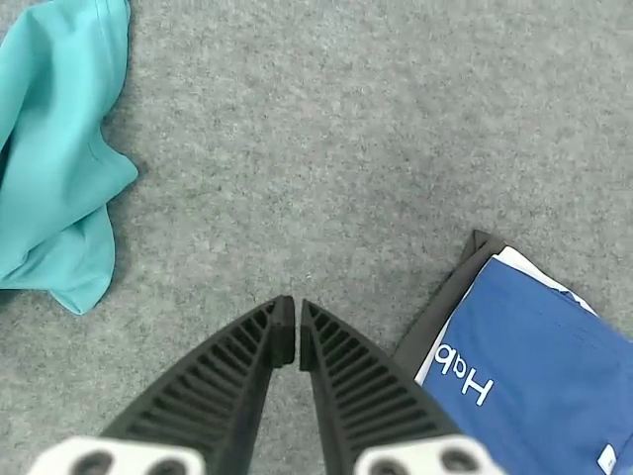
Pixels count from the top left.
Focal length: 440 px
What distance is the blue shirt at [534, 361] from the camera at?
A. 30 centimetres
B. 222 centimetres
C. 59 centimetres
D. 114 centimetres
A
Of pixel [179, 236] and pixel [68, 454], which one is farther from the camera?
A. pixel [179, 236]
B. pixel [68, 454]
A
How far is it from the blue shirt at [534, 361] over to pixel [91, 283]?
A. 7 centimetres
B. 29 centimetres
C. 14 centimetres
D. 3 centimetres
B
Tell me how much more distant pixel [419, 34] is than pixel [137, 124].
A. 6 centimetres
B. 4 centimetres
A
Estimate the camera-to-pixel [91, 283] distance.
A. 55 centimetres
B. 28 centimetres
B
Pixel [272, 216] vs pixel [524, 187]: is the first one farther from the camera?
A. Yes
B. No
B
